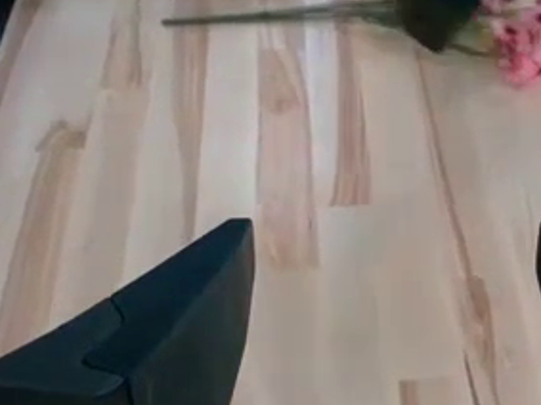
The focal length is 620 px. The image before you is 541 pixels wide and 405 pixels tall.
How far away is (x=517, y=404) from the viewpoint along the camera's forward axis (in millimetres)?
370

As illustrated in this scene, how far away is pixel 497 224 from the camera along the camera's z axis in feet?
1.43

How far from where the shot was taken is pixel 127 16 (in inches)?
23.21

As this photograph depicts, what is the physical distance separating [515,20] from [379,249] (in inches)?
9.69

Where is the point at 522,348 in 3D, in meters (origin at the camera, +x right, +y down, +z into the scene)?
(0.161, 0.094, 0.388)

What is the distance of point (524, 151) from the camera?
0.47 metres

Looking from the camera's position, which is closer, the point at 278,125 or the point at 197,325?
the point at 197,325

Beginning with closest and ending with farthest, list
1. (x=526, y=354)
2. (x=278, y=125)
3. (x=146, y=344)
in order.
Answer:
(x=146, y=344)
(x=526, y=354)
(x=278, y=125)

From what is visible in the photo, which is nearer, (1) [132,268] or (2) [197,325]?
(2) [197,325]

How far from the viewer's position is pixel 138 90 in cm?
53.6

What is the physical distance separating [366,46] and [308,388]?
0.992 feet

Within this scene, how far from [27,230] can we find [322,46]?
0.28 metres

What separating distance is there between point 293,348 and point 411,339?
76 mm

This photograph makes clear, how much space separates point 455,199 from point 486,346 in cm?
11.1

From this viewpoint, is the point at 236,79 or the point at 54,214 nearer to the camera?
the point at 54,214

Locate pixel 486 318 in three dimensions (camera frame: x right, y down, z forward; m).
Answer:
(0.142, 0.076, 0.401)

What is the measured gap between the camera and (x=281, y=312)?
0.42 metres

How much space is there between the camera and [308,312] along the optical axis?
416mm

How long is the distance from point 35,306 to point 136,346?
1.312 feet

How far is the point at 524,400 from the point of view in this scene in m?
0.37

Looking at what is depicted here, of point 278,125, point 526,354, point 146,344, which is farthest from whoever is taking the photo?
point 278,125

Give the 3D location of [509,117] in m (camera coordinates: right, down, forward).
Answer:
(0.197, -0.069, 0.487)

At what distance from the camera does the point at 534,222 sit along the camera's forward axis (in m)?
0.43
